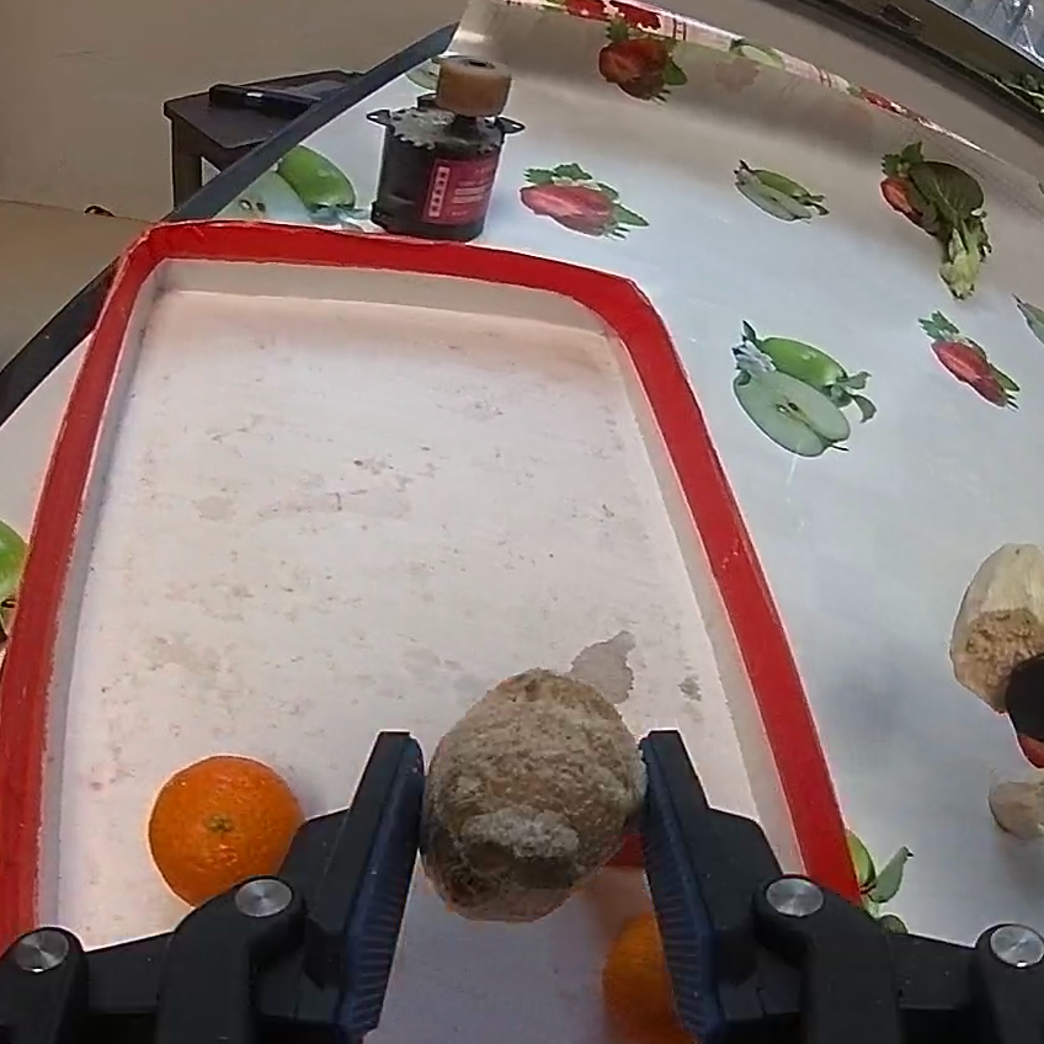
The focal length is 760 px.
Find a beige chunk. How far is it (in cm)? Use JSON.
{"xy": [539, 776], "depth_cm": 10.5}
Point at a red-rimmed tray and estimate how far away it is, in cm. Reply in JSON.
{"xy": [505, 371], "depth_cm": 28.6}
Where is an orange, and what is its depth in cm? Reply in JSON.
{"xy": [225, 820], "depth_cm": 14.0}
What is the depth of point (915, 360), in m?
0.40
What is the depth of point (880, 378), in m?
0.37
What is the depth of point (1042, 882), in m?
0.21
